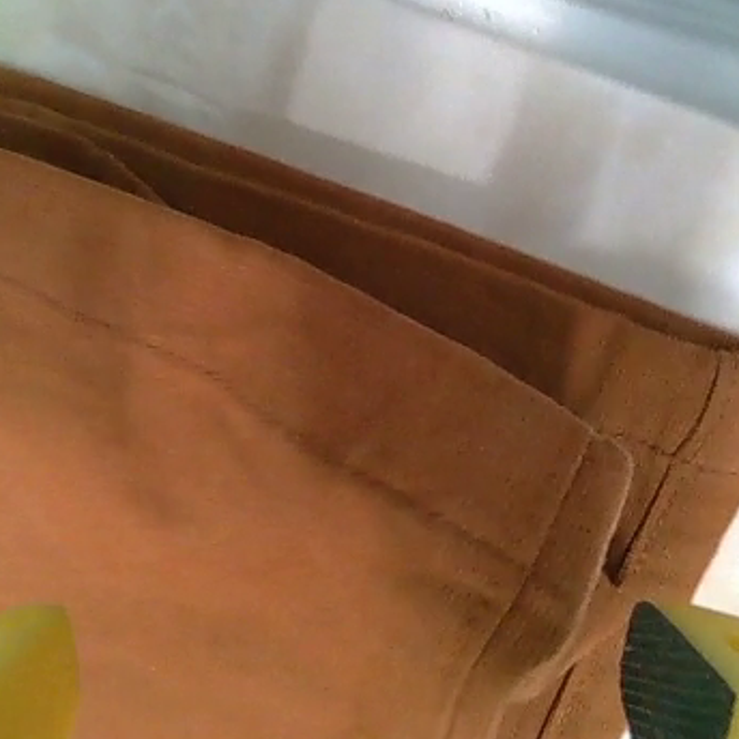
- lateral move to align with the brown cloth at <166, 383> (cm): left 2.9
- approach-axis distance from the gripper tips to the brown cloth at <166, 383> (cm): 4.4
